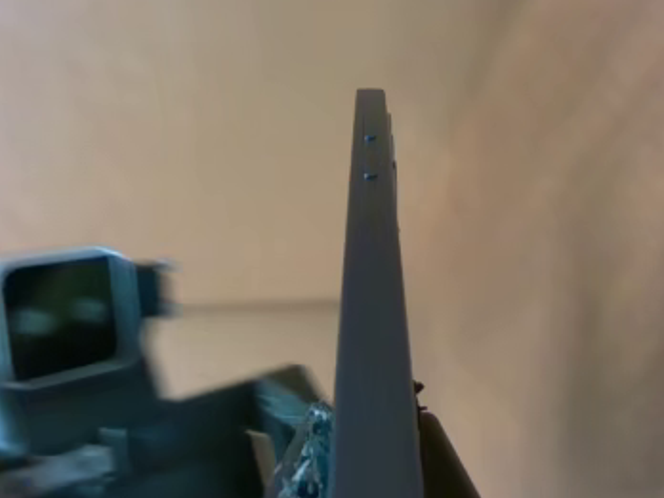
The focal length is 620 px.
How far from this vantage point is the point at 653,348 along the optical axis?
35.6 cm

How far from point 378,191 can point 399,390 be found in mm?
53

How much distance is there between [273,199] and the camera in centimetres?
72.9

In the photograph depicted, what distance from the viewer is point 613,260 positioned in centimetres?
38.9

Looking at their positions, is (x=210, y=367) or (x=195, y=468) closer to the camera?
(x=195, y=468)

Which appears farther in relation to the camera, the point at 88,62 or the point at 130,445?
the point at 88,62

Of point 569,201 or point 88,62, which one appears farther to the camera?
point 88,62

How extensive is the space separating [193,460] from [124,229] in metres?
0.572

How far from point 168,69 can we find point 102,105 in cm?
7.9

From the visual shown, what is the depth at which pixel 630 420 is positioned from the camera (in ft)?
1.250

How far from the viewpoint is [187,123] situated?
0.598m

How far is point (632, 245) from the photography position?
0.369 m

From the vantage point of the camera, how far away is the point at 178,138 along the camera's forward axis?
617mm

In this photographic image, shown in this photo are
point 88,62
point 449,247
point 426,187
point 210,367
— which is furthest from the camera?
point 210,367

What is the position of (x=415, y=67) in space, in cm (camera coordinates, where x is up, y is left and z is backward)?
(16.4, -7.6, -54.9)

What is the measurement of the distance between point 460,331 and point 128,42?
41.9 cm

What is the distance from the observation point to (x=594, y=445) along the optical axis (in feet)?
1.388

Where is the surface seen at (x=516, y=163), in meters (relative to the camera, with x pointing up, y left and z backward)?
(0.073, -0.158, -0.513)

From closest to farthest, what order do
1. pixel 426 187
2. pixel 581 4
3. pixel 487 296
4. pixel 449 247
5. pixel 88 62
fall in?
pixel 581 4, pixel 88 62, pixel 487 296, pixel 449 247, pixel 426 187

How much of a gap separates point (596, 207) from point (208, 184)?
426mm

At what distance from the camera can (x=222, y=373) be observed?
1.054 m

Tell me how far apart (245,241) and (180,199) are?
12.4cm

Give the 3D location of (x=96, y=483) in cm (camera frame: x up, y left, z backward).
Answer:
(-8.0, 8.0, -22.5)
